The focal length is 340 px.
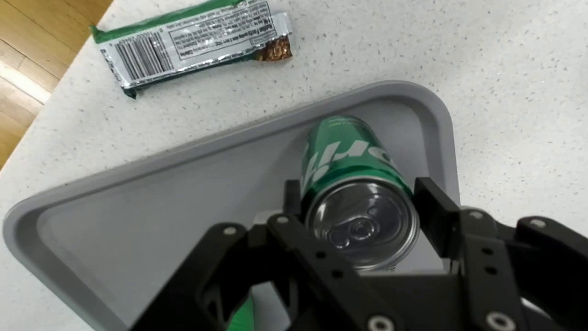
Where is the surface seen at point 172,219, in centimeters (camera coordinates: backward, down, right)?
(-32.4, 5.5, -12.0)

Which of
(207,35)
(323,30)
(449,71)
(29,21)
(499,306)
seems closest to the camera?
(499,306)

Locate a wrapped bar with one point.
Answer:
(197, 43)

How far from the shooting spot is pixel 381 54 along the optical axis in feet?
0.842

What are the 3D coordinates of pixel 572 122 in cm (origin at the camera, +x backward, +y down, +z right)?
(-29.6, -3.4, 24.2)

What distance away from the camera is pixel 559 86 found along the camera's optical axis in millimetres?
278

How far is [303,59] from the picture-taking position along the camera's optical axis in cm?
25.6

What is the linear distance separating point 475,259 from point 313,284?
0.044 m

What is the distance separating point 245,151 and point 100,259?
20.1 centimetres

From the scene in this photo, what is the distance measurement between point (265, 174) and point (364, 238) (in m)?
0.157

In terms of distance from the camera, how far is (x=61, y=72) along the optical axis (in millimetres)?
1092

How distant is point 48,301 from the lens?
0.377 meters

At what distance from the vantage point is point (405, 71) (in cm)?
26.4

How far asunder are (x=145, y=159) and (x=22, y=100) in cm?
118.1

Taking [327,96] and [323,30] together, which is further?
[327,96]

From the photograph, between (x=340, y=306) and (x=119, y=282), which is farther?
(x=119, y=282)

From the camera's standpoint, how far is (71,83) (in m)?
0.256

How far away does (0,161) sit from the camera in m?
1.232
